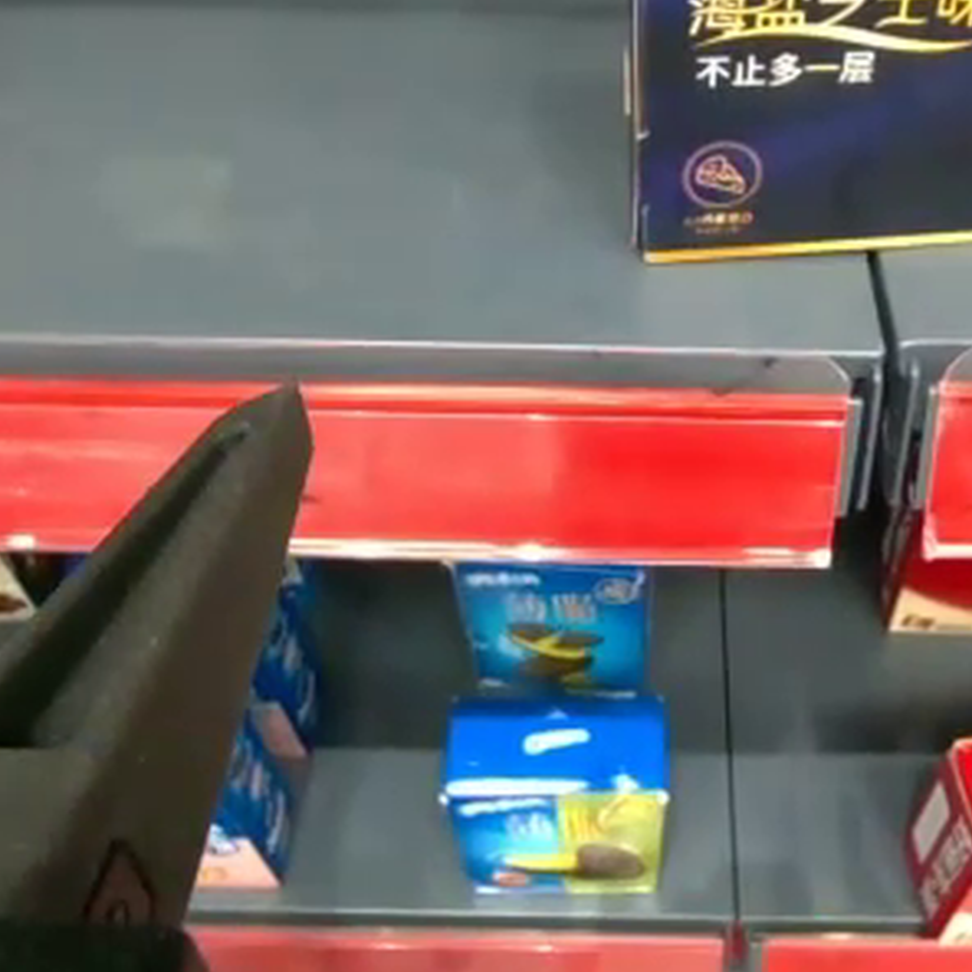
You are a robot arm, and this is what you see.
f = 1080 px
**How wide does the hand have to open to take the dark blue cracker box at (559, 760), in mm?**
Just about 95 mm.

